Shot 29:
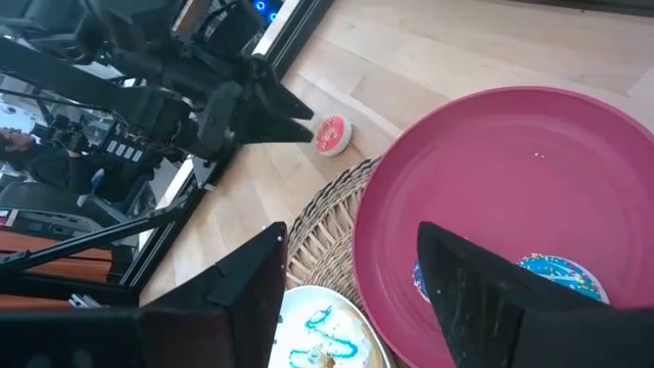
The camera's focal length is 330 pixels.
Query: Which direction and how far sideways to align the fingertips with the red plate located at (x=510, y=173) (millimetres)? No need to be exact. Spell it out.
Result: one hundred sixteen millimetres to the right
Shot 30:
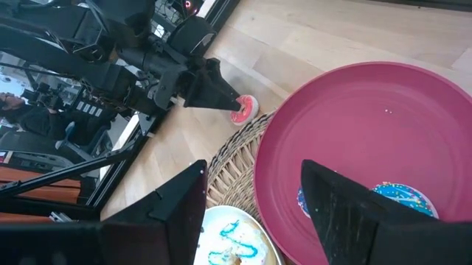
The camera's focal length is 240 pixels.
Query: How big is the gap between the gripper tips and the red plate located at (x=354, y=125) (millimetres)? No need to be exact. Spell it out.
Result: one hundred seventy millimetres
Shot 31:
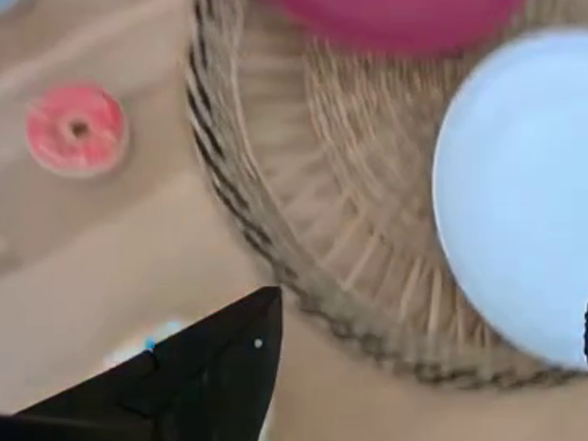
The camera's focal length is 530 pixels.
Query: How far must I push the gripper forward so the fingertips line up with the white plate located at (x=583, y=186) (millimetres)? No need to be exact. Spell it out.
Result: two hundred nineteen millimetres
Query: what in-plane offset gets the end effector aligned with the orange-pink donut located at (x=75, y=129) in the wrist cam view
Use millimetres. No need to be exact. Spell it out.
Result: one hundred fifty-five millimetres to the left, then eight millimetres up
